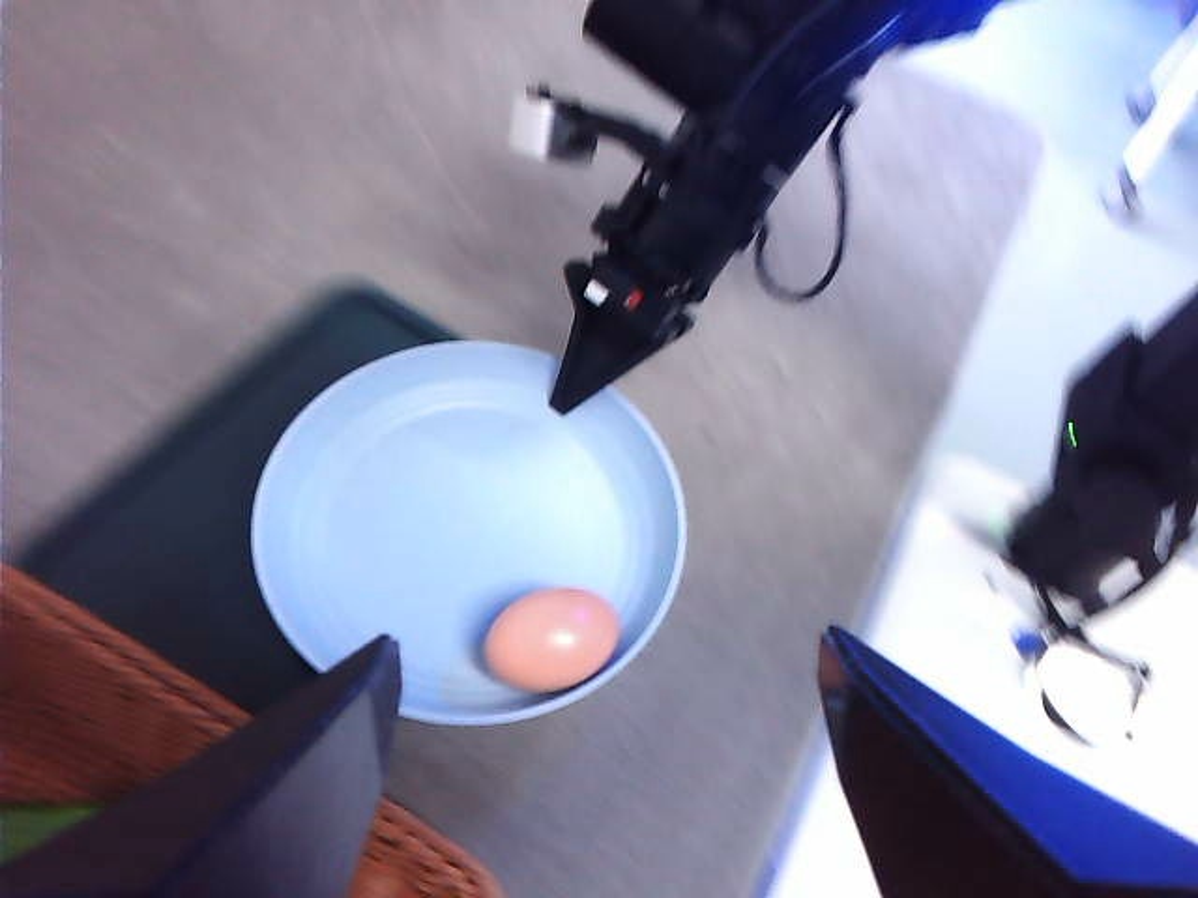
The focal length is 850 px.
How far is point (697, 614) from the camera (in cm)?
47.2
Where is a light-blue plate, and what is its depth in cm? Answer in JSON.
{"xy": [429, 507], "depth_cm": 45.0}
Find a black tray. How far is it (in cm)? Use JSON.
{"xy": [169, 487], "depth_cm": 46.1}
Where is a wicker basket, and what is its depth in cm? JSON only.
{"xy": [75, 693], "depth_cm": 36.5}
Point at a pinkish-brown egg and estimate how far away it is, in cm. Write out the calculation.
Pixel: (551, 638)
Edges: (483, 640), (618, 640)
Apparent size = 618 - 483 = 135 px
True size ≈ 6.2 cm
Depth = focal length × true size / apparent size = 850 × 6.2 / 135 = 39.0 cm
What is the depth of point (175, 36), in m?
0.69
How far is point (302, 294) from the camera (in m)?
0.56
